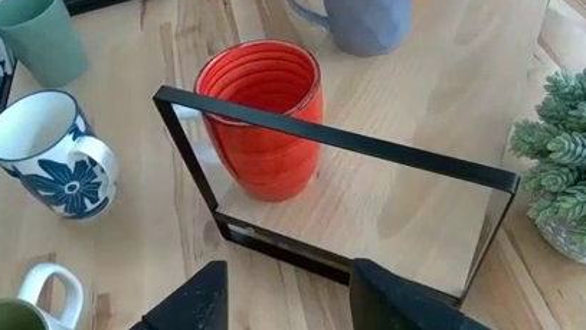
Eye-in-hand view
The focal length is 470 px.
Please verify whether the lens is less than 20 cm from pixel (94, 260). no
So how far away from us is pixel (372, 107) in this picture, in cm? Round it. 44 cm
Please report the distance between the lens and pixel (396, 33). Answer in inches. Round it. 19 in
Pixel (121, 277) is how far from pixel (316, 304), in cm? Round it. 18 cm
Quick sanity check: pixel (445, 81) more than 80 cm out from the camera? no
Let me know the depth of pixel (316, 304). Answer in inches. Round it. 15 in
